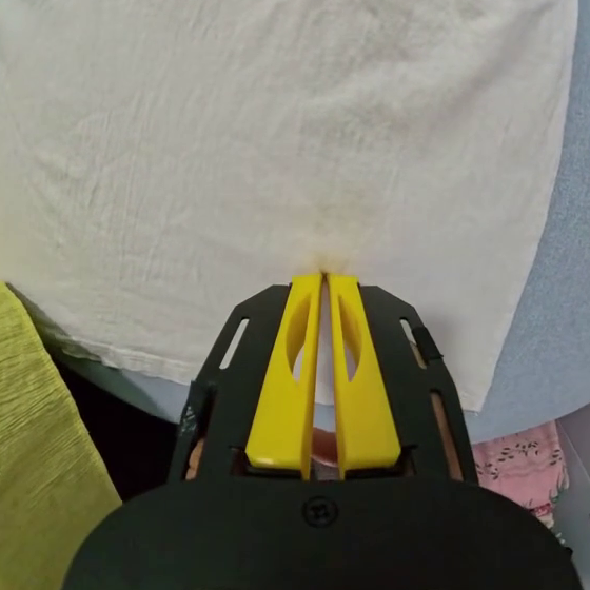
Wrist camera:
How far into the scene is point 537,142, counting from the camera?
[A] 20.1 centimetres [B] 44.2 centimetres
[A]
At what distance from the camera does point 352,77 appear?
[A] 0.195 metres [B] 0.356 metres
[A]
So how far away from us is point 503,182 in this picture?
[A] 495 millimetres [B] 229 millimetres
[B]
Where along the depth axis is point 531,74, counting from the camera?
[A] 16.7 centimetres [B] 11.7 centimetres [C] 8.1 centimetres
[A]
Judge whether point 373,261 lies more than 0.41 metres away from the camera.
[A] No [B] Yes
[A]
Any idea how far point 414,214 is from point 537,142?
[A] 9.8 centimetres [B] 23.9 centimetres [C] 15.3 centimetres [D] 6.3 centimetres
[C]
